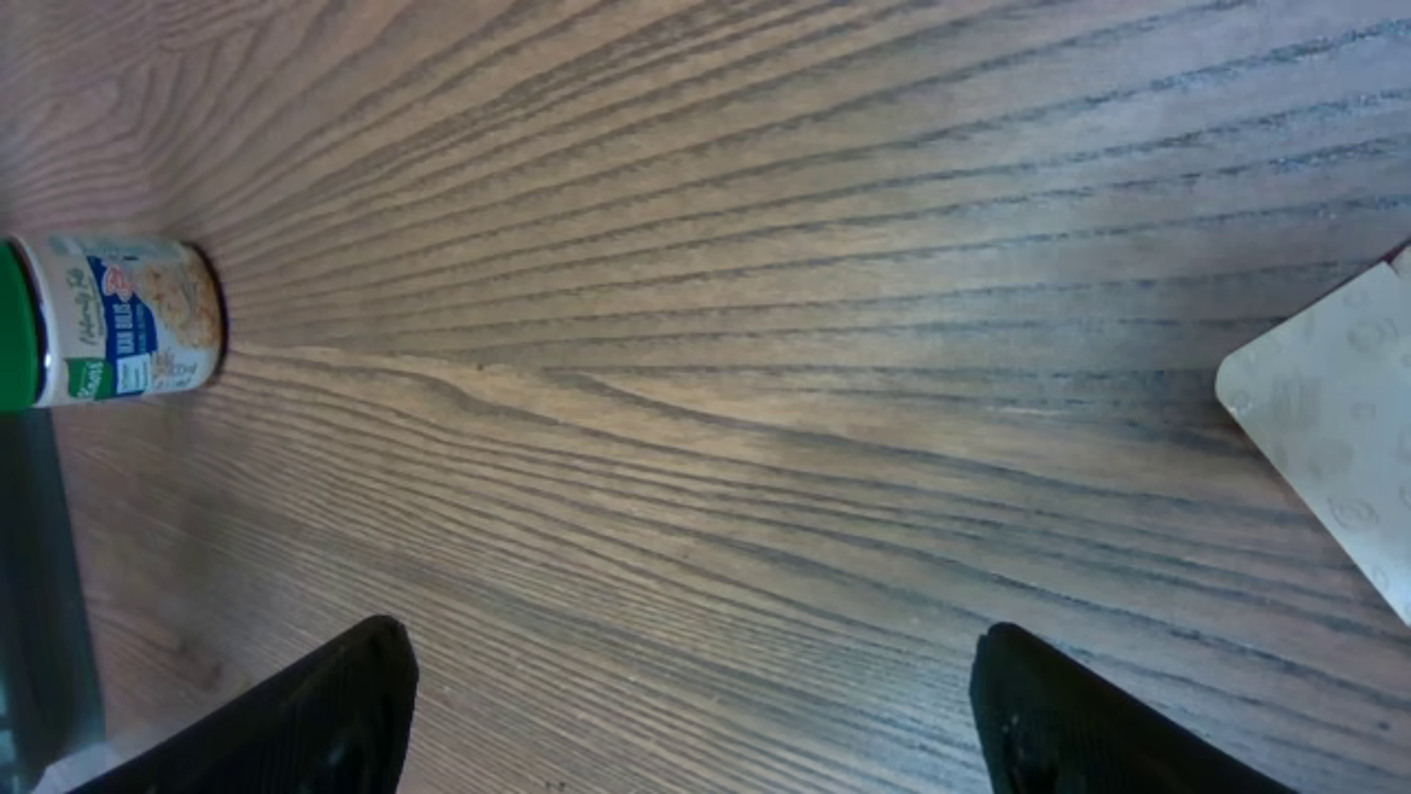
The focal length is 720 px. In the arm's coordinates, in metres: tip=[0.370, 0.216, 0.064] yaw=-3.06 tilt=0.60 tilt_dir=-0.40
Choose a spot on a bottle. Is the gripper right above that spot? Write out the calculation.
Bottle: at (111, 298)
Where the gripper would land: (875, 508)
Gap right in the picture ≈ -0.287 m
Gap up in the picture ≈ 0.041 m
Picture right, in the arm's axes = (cos(yaw), sin(yaw)) = (cos(-3.06), sin(-3.06)) = (-0.997, -0.082)
Picture up, in the arm's axes = (-sin(yaw), cos(yaw)) = (0.082, -0.997)
Move = gap right × picture right + gap up × picture up = -0.287 × (-0.997, -0.082) + 0.041 × (0.082, -0.997) = (0.290, -0.017) m
Goal = tip + move = (0.370, 0.216) + (0.290, -0.017) = (0.660, 0.199) m
Length of the move = √(0.290² + (-0.017)²) = 0.290 m
Lined up (within 0.02 m)? 0.290 ≥ 0.02, so no
